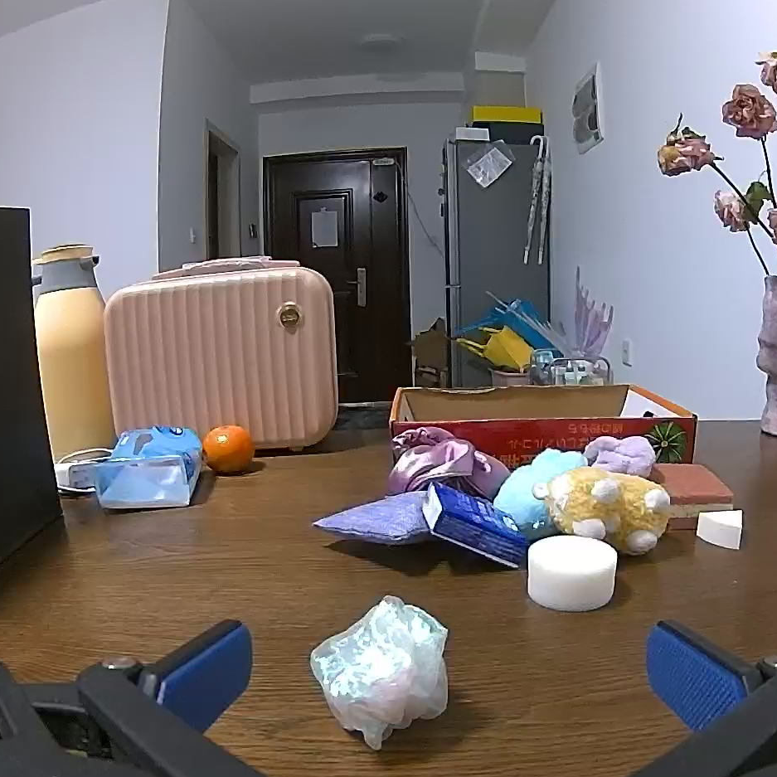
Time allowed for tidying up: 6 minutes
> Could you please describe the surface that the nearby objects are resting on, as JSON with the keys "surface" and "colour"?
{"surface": "wooden tabletop", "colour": "brown"}
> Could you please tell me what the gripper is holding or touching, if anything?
Nothing; its jaws are open
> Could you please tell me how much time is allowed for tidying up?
The time allowed for tidying up is 6 minutes.
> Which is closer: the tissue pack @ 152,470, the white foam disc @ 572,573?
white foam disc
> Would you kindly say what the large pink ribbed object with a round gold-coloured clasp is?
A pink suitcase
